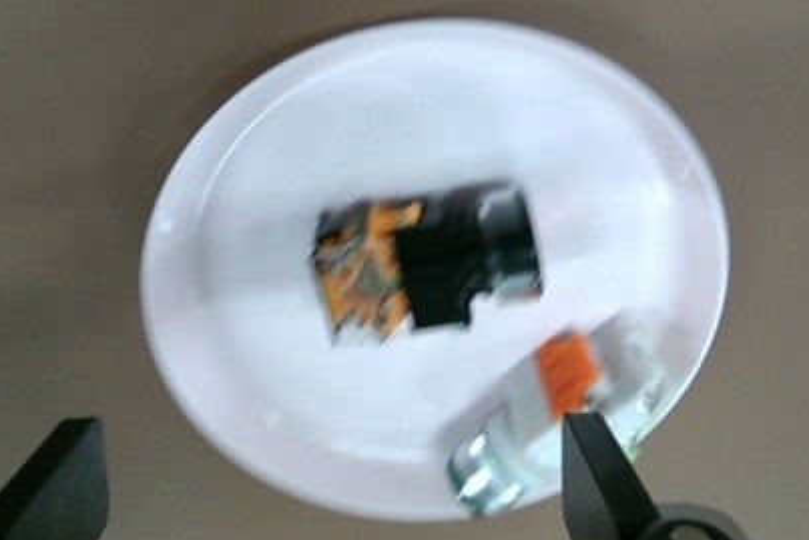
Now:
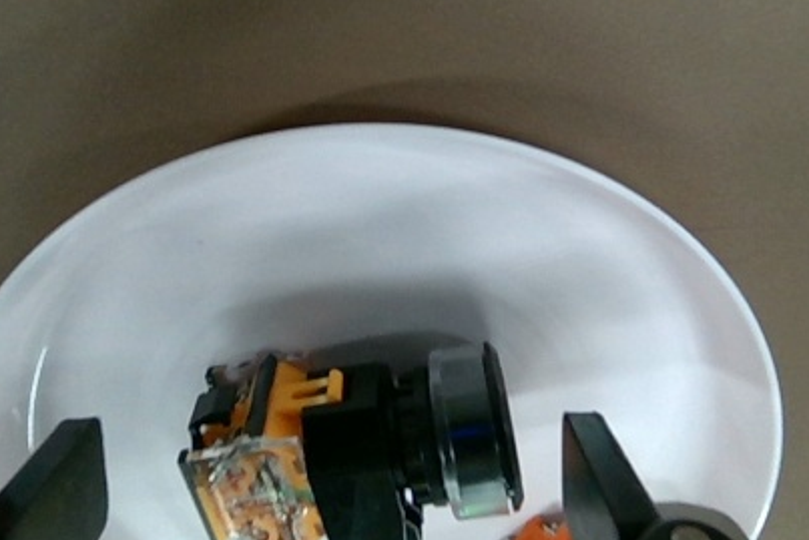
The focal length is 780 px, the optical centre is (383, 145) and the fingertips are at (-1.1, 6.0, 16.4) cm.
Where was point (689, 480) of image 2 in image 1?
[666, 307]
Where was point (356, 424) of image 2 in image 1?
[430, 236]
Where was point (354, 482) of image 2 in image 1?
[429, 274]
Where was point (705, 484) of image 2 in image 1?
[678, 309]
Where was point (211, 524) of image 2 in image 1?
[327, 307]
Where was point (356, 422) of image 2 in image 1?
[429, 235]
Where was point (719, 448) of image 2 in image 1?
[686, 279]
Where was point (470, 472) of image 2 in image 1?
[510, 265]
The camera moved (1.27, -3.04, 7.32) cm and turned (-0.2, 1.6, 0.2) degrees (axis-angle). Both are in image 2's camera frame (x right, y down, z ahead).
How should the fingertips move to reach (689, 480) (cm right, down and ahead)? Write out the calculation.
In image 1: (666, 307)
Lens distortion: small
Corrected for the turn = (666, 307) rotated by (0.2, -1.6, -0.2) degrees = (642, 302)
Parallax in y = 302 - 480 = -178 px
Pixels from centre = 302 - 145 = 157 px
Depth = (focal length * move down - pixels from centre * move ahead) / parallax = (780 * (-3.04) - 157 * 7.32) / (-178) = (-2371.2 - 1149.24) / (-178) = -3520.44 / (-178) = 19.8 cm
Right of the camera = (x - centre x) * depth / focal length = (689 - 383) * 19.8 / 780 = 7.8 cm
Down from the camera = (y - centre y) * depth / focal length = (480 - 145) * 19.8 / 780 = 8.5 cm
From the fingertips = (right, down, depth) - fingertips = (7.8, 8.5, 19.8) - (-1.1, 6.0, 16.4) = (8.9, 2.5, 3.4) cm
If I closed now, would that point be between the fingertips? no
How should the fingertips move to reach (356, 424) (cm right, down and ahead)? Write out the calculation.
In image 1: (430, 236)
Lens distortion: small
Corrected for the turn = (430, 236) rotated by (0.2, -1.6, -0.2) degrees = (408, 233)
Parallax in y = 233 - 424 = -191 px
Pixels from centre = 233 - 145 = 88 px
Depth = (focal length * move down - pixels from centre * move ahead) / parallax = (780 * (-3.04) - 88 * 7.32) / (-191) = (-2371.2 - 644.16) / (-191) = -3015.36 / (-191) = 15.8 cm
Right of the camera = (x - centre x) * depth / focal length = (356 - 383) * 15.8 / 780 = -0.5 cm
Down from the camera = (y - centre y) * depth / focal length = (424 - 145) * 15.8 / 780 = 5.7 cm
From the fingertips = (right, down, depth) - fingertips = (-0.5, 5.7, 15.8) - (-1.1, 6.0, 16.4) = (0.6, -0.3, -0.6) cm
If I closed now, would that point be between the fingertips? yes
